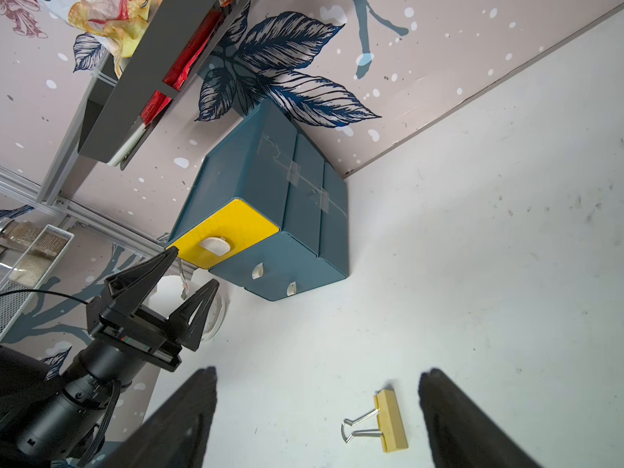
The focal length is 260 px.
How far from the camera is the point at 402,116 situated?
1.691 ft

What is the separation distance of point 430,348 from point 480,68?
0.44 m

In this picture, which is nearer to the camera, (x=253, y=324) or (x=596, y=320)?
(x=596, y=320)

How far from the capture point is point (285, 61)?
0.47 m

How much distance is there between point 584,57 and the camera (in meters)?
0.34

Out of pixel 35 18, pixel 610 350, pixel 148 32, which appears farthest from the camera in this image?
pixel 35 18

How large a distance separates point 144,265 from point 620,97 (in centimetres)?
55.7

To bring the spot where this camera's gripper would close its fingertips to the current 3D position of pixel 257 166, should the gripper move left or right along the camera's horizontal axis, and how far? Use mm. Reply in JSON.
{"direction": "left", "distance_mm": 70}

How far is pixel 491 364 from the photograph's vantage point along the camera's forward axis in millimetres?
261

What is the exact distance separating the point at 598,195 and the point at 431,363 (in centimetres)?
23.8

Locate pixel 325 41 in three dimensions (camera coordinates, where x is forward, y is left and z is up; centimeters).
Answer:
(44.7, -2.2, 30.8)

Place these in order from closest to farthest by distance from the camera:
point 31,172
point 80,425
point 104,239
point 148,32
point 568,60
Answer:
1. point 80,425
2. point 148,32
3. point 568,60
4. point 31,172
5. point 104,239

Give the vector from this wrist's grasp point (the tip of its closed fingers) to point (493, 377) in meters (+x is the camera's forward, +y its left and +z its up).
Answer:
(0.160, -0.176, -0.081)

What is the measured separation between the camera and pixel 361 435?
0.31 meters

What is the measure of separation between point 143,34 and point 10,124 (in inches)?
20.79

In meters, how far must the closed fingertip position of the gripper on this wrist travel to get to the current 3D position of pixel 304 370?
0.34

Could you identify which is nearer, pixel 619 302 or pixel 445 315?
pixel 619 302

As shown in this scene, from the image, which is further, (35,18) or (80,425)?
(35,18)

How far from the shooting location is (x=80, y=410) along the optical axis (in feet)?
0.81

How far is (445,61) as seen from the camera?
44.8cm

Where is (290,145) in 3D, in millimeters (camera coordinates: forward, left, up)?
(418, 34, 132)

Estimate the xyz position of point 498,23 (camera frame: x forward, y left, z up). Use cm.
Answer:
(40.7, -29.5, 31.0)

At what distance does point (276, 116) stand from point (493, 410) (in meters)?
0.43

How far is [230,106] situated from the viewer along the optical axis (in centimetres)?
53.9

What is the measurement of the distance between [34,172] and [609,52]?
3.671ft

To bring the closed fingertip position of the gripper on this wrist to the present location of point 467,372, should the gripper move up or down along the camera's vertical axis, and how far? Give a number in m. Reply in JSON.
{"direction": "down", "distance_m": 0.084}

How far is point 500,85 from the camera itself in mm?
412
